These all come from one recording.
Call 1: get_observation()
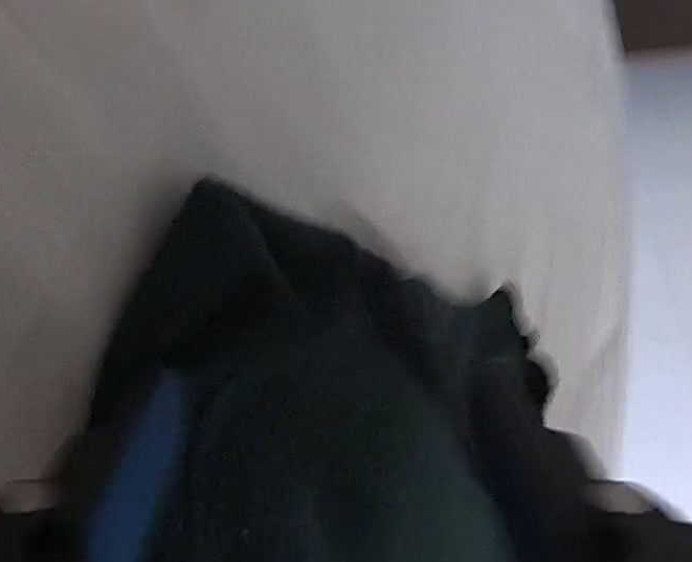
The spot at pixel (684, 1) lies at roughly 78.8 inches from the camera.
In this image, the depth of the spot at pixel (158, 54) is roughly 5.2 inches.
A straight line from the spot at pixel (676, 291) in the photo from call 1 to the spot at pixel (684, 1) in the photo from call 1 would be 45.3 inches long.
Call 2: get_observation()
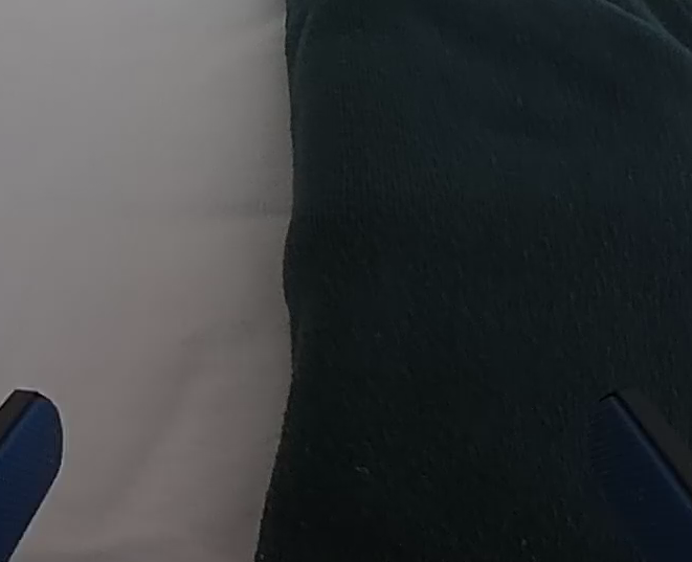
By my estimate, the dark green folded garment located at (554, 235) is 9.5 inches from the camera.
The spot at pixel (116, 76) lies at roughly 12.2 inches from the camera.
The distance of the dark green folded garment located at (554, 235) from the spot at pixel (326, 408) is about 4.3 inches.
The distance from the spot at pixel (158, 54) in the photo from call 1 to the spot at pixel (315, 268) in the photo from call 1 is 2.7 inches.
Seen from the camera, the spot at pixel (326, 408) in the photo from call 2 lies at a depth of 8.4 inches.
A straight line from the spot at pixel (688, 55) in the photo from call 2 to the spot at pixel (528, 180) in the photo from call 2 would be 5.4 inches long.
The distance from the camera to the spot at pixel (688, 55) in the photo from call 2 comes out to 11.4 inches.
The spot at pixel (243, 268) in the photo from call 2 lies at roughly 10.3 inches from the camera.
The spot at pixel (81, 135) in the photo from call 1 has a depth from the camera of 4.5 inches.
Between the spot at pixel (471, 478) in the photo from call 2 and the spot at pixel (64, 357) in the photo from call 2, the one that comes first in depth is the spot at pixel (471, 478) in the photo from call 2.
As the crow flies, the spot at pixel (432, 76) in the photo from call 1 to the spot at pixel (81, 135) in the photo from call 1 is 7.6 inches.
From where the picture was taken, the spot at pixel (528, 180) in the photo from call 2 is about 9.9 inches away.
